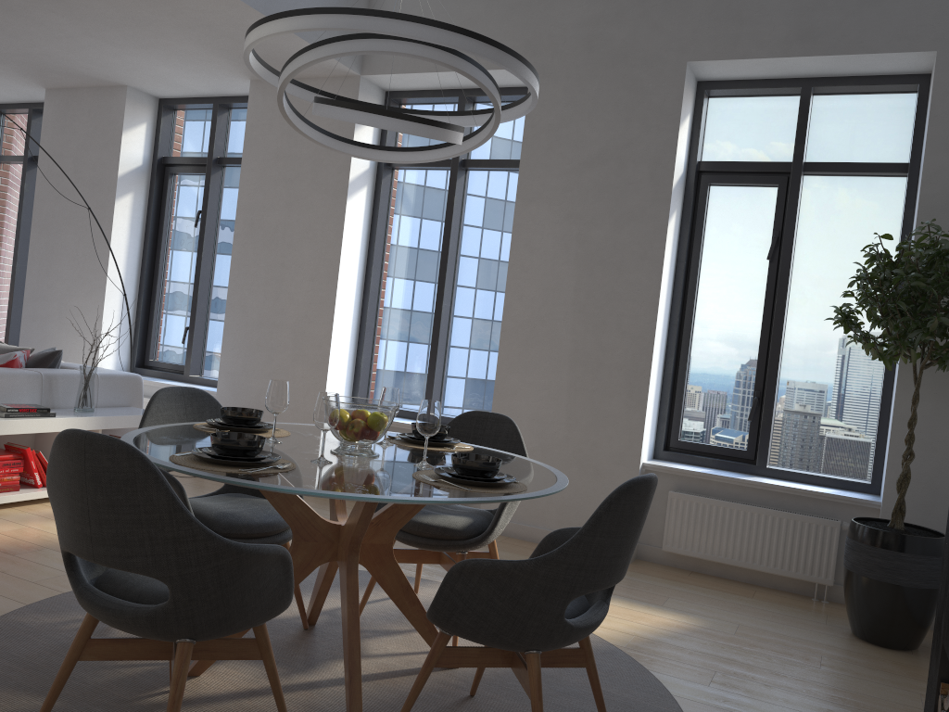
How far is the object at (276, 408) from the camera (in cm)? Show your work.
Endpoints: (274, 379), (274, 443)
Real span ≈ 22.5 cm
Apparent span = 443 - 379 = 64 px
Focal length ≈ 820 px
Distance from the camera = focal length × real span / apparent span = 820 × 22.5 / 64 = 288.3 cm
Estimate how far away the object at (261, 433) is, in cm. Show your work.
Endpoints: (193, 426), (290, 435)
Real span ≈ 37.1 cm
Apparent span = √((290 - 193)² + (435 - 426)²) = 97 px
Distance from the camera = focal length × real span / apparent span = 820 × 37.1 / 97 = 313.6 cm
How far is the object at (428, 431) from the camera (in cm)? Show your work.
Endpoints: (429, 400), (426, 468)
Real span ≈ 22.8 cm
Apparent span = √((429 - 426)² + (468 - 400)²) = 68 px
Distance from the camera = focal length × real span / apparent span = 820 × 22.8 / 68 = 274.9 cm
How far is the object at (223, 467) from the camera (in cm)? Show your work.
Endpoints: (170, 462), (295, 468)
Real span ≈ 36.8 cm
Apparent span = √((295 - 170)² + (468 - 462)²) = 125 px
Distance from the camera = focal length × real span / apparent span = 820 × 36.8 / 125 = 241.4 cm
